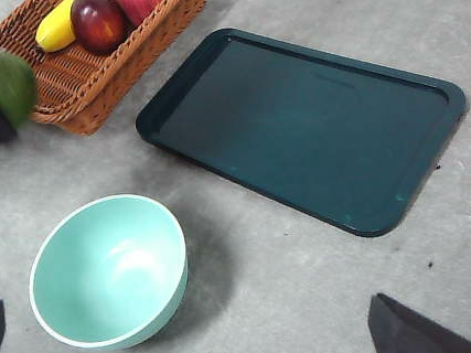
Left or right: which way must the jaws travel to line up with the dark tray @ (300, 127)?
Right
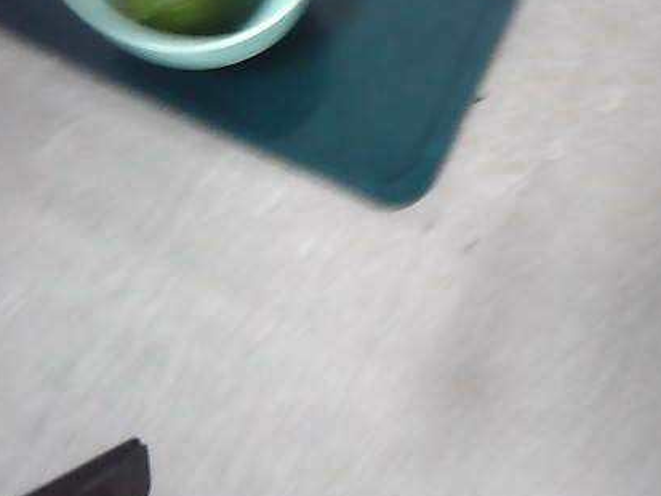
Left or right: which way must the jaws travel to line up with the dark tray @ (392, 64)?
Left
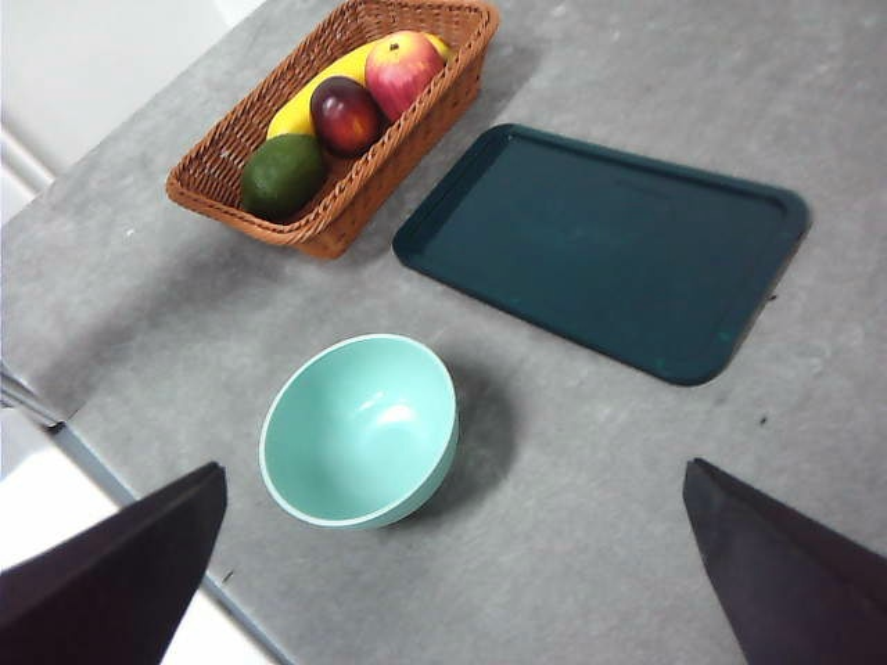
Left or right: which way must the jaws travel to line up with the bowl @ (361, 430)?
Left
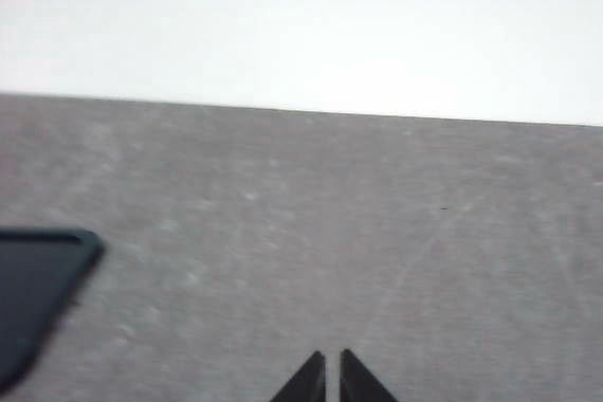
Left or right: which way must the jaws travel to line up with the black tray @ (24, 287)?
Left
